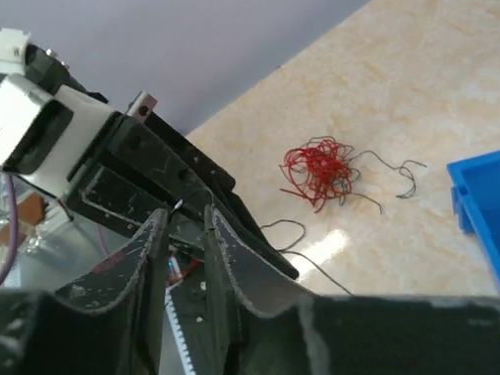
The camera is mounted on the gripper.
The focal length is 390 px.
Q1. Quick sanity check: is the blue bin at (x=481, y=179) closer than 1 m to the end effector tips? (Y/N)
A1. Y

